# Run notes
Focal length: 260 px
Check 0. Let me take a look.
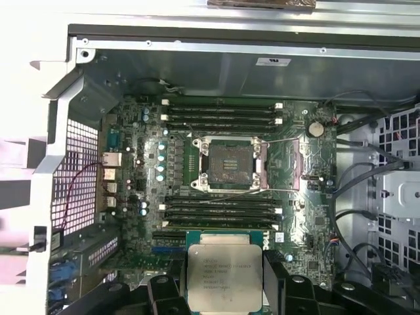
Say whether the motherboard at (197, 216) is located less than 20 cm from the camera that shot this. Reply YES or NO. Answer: NO.
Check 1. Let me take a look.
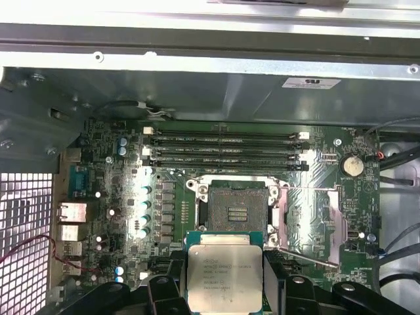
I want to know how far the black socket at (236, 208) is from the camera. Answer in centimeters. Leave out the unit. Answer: 25.6
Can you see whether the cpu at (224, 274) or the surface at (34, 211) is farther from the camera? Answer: surface at (34, 211)
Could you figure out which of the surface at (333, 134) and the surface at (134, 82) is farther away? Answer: surface at (333, 134)
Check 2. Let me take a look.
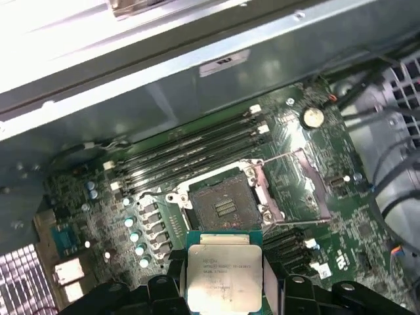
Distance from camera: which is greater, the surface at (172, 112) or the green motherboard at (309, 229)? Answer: green motherboard at (309, 229)
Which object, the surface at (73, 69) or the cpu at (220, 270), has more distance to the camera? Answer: cpu at (220, 270)
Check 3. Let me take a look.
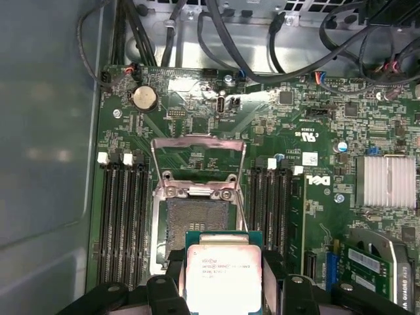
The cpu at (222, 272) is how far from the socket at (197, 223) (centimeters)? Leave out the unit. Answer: 8.0
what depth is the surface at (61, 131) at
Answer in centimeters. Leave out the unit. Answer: 17.7
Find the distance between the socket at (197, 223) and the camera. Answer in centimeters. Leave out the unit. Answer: 21.8
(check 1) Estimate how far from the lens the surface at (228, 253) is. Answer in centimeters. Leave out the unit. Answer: 14.4
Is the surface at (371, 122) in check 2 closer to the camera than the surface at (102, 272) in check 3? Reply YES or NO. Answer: NO.
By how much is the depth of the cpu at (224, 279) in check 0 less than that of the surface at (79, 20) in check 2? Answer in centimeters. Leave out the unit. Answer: 14.2
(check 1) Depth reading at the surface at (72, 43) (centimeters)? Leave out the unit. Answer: 11.1
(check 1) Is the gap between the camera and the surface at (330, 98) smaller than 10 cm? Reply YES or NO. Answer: NO.
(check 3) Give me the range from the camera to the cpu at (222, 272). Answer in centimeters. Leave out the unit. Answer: 14.0
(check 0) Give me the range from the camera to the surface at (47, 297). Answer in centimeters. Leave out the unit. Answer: 19.4
